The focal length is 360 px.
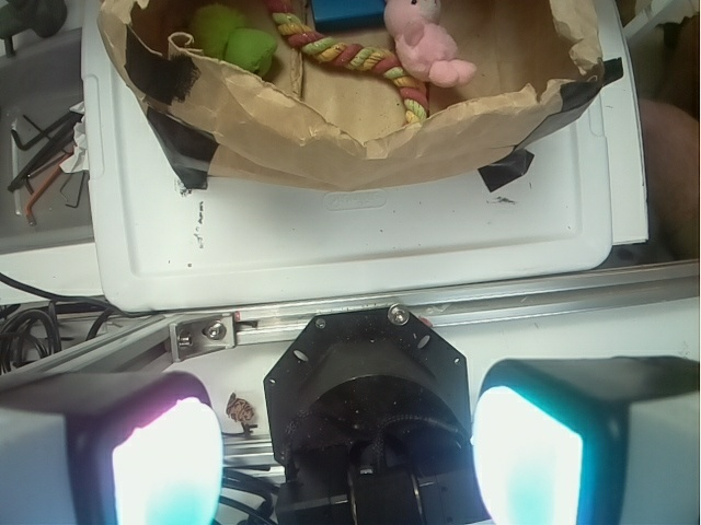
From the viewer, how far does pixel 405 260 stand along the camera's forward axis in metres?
0.29

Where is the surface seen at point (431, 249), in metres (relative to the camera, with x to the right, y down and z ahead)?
(0.079, -0.014, 0.290)

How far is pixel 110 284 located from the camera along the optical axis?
30.3cm

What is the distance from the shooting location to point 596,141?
0.29 meters

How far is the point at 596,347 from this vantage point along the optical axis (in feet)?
0.96

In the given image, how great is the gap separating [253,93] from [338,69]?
0.16m

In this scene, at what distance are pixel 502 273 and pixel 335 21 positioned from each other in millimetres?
236

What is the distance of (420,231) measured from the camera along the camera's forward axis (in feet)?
0.95

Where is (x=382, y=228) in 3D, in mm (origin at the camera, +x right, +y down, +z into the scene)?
(40, -32, 291)

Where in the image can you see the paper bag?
(351, 143)

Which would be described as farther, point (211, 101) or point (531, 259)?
point (531, 259)

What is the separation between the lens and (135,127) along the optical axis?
0.981 ft

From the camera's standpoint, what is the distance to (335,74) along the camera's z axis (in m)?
0.28

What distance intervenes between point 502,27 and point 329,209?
0.647ft

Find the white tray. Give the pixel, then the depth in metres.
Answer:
[362,234], 0.292 metres

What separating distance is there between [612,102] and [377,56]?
0.21 m

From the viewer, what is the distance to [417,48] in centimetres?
24.0

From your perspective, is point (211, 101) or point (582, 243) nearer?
point (211, 101)
